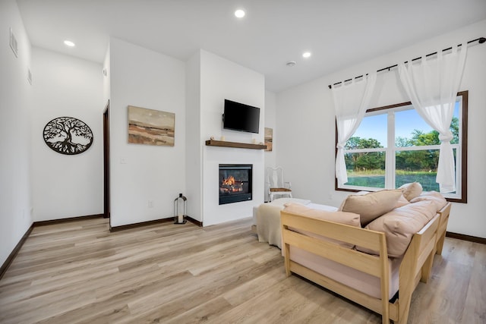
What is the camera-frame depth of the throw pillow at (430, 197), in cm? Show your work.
Opposite edges: (410, 201), (447, 203)
Real size across the line of sight ≈ 39.5 cm
Size in pixels = √((447 − 410)² + (203 − 201)²) = 37 px
Focal length ≈ 210 px
Distance = focal length × real size / size in pixels = 210 × 39.5 / 37 = 224.2 cm
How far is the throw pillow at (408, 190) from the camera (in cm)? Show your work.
Opposite edges: (402, 195), (421, 185)
Real size across the line of sight ≈ 23.3 cm
Size in pixels = √((421 − 402)² + (195 − 185)²) = 21 px
Distance = focal length × real size / size in pixels = 210 × 23.3 / 21 = 233.0 cm
